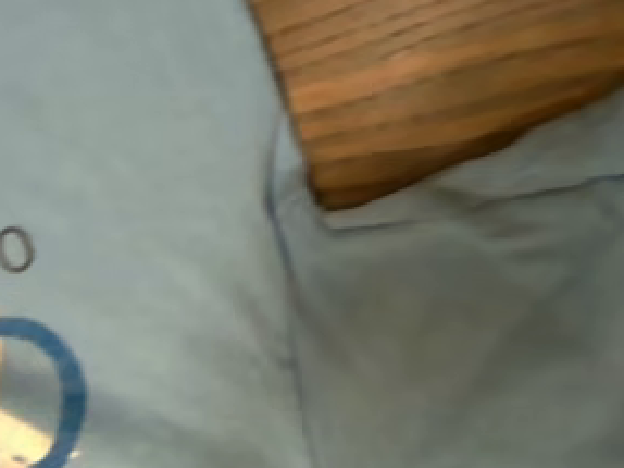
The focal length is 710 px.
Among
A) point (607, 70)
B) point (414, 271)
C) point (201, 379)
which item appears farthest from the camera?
point (201, 379)

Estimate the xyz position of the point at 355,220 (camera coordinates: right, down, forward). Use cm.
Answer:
(1.1, -0.3, 18.6)

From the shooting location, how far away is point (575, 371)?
0.18 metres

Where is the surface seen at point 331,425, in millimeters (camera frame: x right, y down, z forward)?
(6, 56, 204)

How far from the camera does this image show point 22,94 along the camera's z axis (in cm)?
19.8

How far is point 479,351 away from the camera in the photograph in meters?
0.19

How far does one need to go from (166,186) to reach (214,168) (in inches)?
0.61

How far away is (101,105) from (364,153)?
0.244ft

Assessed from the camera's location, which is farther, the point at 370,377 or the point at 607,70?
the point at 370,377

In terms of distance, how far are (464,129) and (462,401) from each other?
7.4 centimetres

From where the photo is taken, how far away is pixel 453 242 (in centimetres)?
18.2

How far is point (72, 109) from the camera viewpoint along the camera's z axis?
196mm

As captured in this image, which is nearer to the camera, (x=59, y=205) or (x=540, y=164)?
(x=540, y=164)

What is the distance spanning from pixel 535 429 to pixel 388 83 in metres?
0.10

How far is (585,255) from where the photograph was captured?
175 mm

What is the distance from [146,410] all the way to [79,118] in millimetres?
91

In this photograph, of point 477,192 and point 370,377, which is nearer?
point 477,192

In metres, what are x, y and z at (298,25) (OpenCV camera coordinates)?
(-0.003, -0.052, 0.176)

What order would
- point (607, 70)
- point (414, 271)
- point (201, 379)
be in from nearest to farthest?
point (607, 70), point (414, 271), point (201, 379)

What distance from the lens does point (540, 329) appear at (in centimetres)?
18.3

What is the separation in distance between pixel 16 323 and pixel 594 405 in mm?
172

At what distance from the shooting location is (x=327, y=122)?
0.18 meters

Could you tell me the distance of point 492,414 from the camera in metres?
0.19
